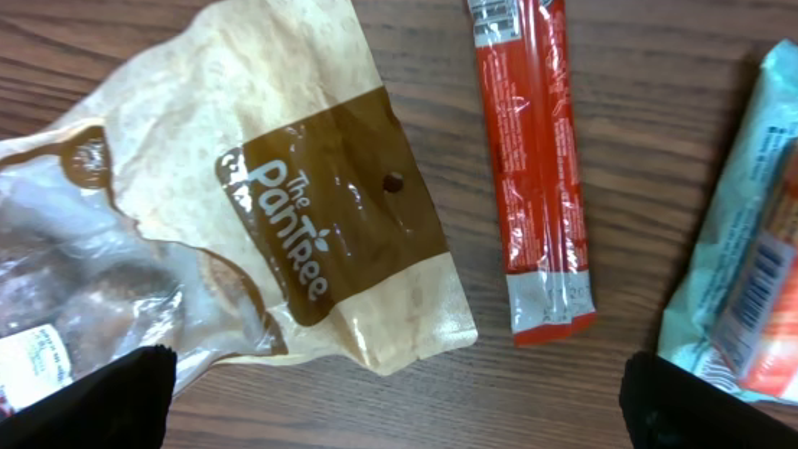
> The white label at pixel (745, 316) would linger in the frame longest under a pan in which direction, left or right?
right
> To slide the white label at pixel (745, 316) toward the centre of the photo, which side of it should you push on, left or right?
right
